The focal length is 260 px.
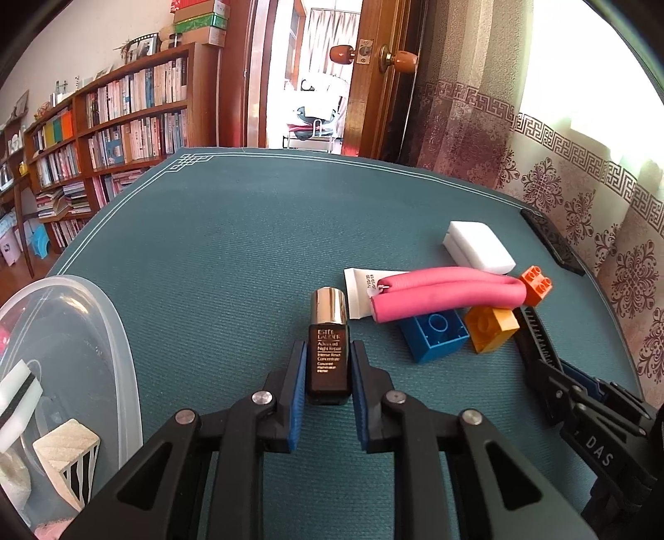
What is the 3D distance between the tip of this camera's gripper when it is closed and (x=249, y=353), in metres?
0.047

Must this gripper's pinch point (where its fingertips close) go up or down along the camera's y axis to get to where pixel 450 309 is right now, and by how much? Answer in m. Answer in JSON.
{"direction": "up", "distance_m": 0.020}

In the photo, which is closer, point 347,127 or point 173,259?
point 173,259

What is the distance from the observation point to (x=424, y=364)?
146 mm

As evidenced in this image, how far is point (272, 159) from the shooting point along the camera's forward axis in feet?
1.197

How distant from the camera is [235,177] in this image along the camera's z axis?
30.8 cm

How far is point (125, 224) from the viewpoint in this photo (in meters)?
0.218

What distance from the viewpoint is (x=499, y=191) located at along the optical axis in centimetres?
46.0

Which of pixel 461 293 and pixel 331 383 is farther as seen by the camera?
pixel 461 293

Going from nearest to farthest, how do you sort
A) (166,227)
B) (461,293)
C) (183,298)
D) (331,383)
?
1. (331,383)
2. (461,293)
3. (183,298)
4. (166,227)

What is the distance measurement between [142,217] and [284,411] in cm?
27.6

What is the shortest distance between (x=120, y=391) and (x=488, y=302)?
0.664ft

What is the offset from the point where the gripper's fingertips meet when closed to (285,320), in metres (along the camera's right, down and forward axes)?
(-0.026, -0.011, 0.029)

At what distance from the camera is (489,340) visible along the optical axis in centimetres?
14.2

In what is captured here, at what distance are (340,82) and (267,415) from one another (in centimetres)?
441.2

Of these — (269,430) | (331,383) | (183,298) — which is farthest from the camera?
(183,298)

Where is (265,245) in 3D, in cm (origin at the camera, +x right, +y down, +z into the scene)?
(-5.2, -3.2, 21.0)

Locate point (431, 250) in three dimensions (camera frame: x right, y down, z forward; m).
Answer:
(0.102, -0.033, 0.232)

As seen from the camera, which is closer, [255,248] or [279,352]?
[279,352]

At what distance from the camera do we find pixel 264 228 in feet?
0.746

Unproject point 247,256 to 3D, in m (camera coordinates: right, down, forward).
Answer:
(-0.064, -0.022, 0.198)

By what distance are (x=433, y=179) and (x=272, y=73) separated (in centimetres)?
224.5

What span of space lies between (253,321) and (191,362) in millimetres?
48

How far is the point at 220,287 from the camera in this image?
17.2 cm

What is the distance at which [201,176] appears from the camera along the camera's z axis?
0.308 m

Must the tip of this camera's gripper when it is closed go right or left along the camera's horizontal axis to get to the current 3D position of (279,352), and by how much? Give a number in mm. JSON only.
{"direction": "left", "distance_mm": 27}

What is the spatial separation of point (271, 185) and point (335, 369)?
0.252 meters
